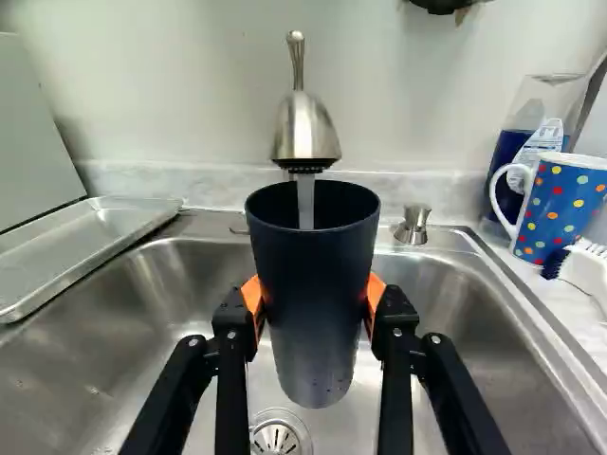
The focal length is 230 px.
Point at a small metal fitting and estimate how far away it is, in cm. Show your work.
Position in the image: (413, 228)
Endpoints: (409, 243), (414, 205)
Size in the image = √((414 - 409)² + (243 - 205)²) = 38 px
Actual size ≈ 6.3 cm
Distance = focal length × actual size / size in the image = 230 × 6.3 / 38 = 38.1 cm
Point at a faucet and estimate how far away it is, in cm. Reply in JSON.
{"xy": [305, 130], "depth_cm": 14.9}
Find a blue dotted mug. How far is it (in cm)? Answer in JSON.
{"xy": [567, 204], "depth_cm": 27.0}
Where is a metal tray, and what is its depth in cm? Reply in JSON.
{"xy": [89, 237], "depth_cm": 42.9}
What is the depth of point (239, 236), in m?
0.404
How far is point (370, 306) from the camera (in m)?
0.150
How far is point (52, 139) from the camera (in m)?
0.417
